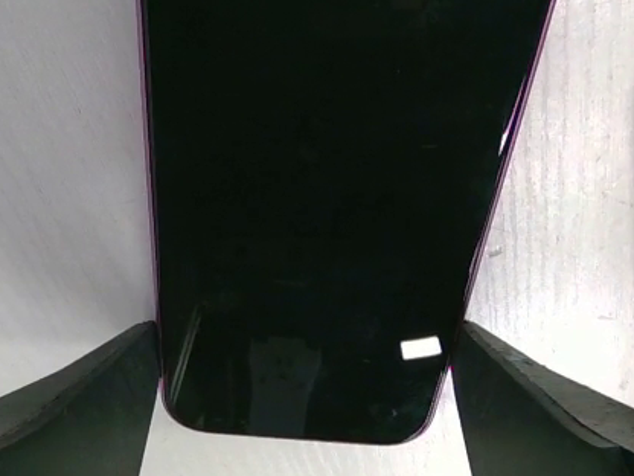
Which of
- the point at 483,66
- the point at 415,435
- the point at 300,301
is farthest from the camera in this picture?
the point at 415,435

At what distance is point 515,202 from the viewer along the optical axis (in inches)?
5.11

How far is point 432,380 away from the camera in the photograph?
145 millimetres

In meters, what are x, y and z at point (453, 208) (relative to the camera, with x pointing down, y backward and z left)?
(-0.006, -0.121, -0.027)

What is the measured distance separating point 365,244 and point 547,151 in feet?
0.138

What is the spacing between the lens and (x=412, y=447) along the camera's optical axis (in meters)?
0.169

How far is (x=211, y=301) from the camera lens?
13.3 cm

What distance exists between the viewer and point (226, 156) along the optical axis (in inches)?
4.60

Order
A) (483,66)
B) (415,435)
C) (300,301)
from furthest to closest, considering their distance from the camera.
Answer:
(415,435)
(300,301)
(483,66)

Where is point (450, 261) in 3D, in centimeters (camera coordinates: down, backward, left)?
(0.5, -12.7, -2.8)

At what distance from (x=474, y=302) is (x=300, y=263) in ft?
0.148

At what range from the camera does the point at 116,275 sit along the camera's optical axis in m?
0.139

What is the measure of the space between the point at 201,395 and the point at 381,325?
0.049 metres

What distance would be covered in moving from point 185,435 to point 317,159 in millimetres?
95

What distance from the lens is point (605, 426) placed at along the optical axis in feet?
0.265

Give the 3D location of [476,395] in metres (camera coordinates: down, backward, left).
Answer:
(0.034, -0.128, -0.034)

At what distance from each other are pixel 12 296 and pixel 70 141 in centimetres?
4.5

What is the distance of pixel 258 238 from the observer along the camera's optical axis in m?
0.125

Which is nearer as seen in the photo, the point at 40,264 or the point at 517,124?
the point at 517,124

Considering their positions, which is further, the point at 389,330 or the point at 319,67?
the point at 389,330

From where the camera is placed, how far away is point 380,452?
170mm

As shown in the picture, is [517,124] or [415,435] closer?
[517,124]

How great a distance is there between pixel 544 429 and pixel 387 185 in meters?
0.053
